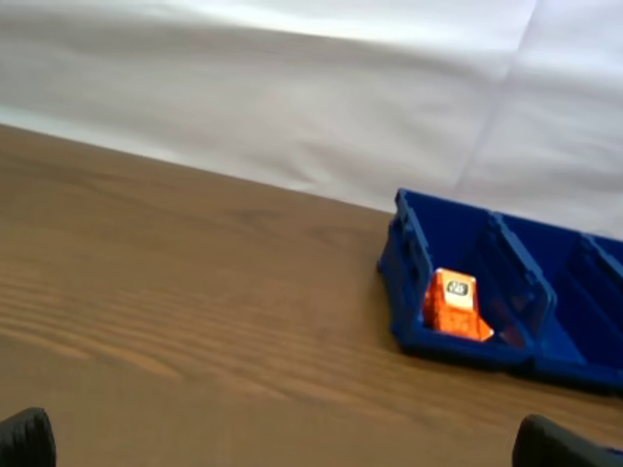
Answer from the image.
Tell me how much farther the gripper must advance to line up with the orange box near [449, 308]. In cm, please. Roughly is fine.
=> 27 centimeters
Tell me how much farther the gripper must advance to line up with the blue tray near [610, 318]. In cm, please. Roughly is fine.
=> 30 centimeters
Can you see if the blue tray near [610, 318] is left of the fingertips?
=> no
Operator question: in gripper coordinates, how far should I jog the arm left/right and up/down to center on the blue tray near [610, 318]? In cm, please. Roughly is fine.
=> 27 centimeters to the right; 15 centimeters down
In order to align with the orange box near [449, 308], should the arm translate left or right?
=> right
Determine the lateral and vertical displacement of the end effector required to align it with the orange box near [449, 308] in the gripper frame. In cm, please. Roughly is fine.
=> 13 centimeters to the right; 13 centimeters down
